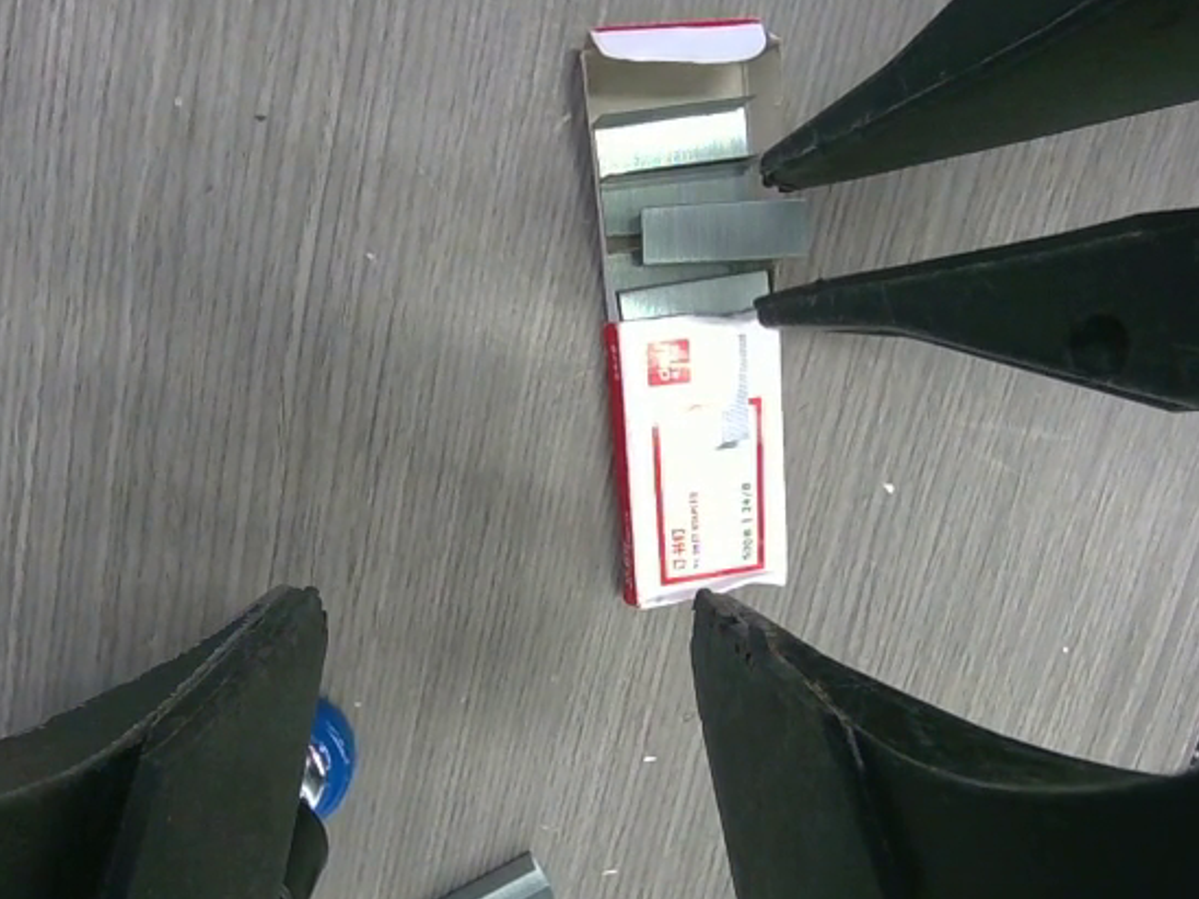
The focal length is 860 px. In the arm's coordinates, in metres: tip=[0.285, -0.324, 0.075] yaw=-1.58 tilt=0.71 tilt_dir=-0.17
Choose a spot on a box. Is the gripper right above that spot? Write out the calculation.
Box: pixel (683, 99)
Spot straight below the gripper: (472, 535)
Offset right in the picture ≈ 0.049 m
Offset up in the picture ≈ 0.099 m
Picture right, in the arm's axes = (cos(yaw), sin(yaw)) = (cos(-1.58), sin(-1.58)) = (-0.009, -1.000)
Picture up, in the arm's axes = (-sin(yaw), cos(yaw)) = (1.000, -0.009)
Move = offset right × picture right + offset up × picture up = 0.049 × (-0.009, -1.000) + 0.099 × (1.000, -0.009) = (0.099, -0.050) m
Goal = tip + move = (0.285, -0.324) + (0.099, -0.050) = (0.384, -0.374) m
Length of the move = √(0.099² + (-0.050)²) = 0.111 m
Lined up (within 0.02 m)? 0.111 ≥ 0.02, so no
